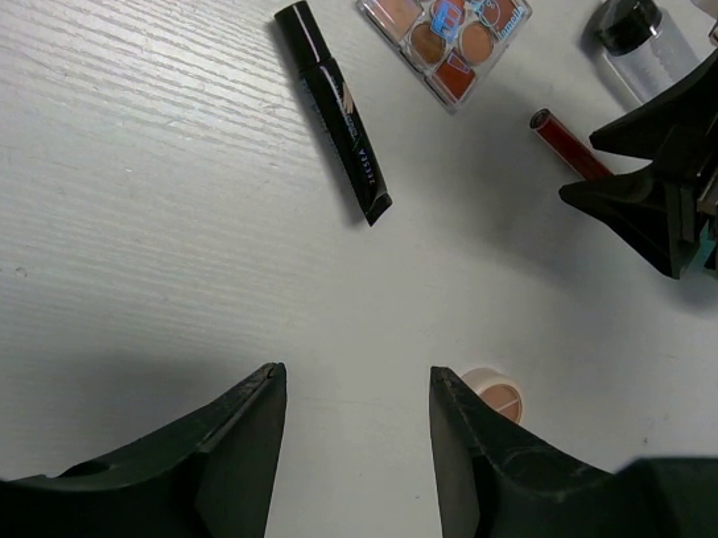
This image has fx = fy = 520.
Looking from the camera, should the label 'the black tube at (338, 115) is on the right of the small round compact at (496, 392)' be rejected?
=> yes
If the small round compact at (496, 392) and the black tube at (338, 115) traded places, would the small round compact at (496, 392) then be on the left or right of the black tube at (338, 115) in the photo?
=> left
